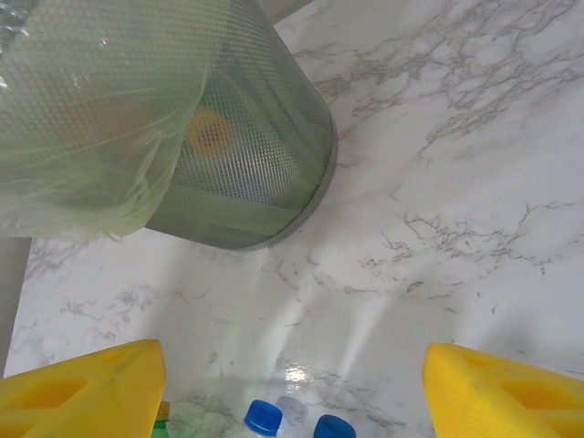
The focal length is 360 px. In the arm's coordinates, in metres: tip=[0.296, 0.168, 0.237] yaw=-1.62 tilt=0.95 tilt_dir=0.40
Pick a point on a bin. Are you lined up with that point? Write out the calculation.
Bin: pixel (182, 119)
Where the gripper would land if lowered straight down: (449, 367)
Error right in the image ≈ -0.095 m
Error up in the image ≈ 0.134 m
Image right, in the arm's axes = (cos(yaw), sin(yaw)) = (cos(-1.62), sin(-1.62)) = (-0.049, -0.999)
Image up, in the arm's axes = (-sin(yaw), cos(yaw)) = (0.999, -0.049)
Move = error right × image right + error up × image up = -0.095 × (-0.049, -0.999) + 0.134 × (0.999, -0.049) = (0.139, 0.088) m
New position = tip + move = (0.296, 0.168) + (0.139, 0.088) = (0.435, 0.256) m
Length of the move = √(0.139² + 0.088²) = 0.165 m
Lined up (within 0.02 m)? 0.165 ≥ 0.02, so no
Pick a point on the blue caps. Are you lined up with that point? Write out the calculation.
Blue caps: pixel (265, 417)
Where the gripper would land if lowered straight down: (449, 367)
Error right in the image ≈ -0.144 m
Error up in the image ≈ -0.040 m
Image right, in the arm's axes = (cos(yaw), sin(yaw)) = (cos(-1.62), sin(-1.62)) = (-0.049, -0.999)
Image up, in the arm's axes = (-sin(yaw), cos(yaw)) = (0.999, -0.049)
Move = error right × image right + error up × image up = -0.144 × (-0.049, -0.999) + (-0.040) × (0.999, -0.049) = (-0.033, 0.146) m
New position = tip + move = (0.296, 0.168) + (-0.033, 0.146) = (0.263, 0.314) m
Length of the move = √((-0.033)² + 0.146²) = 0.150 m
Lined up (within 0.02 m)? 0.150 ≥ 0.02, so no
